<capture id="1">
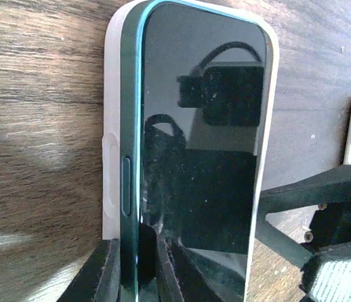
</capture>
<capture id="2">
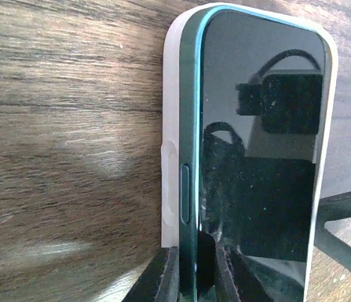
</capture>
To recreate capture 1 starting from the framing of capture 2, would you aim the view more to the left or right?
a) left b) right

b

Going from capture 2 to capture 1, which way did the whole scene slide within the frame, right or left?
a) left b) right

a

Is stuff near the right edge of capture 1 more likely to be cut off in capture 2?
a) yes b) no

a

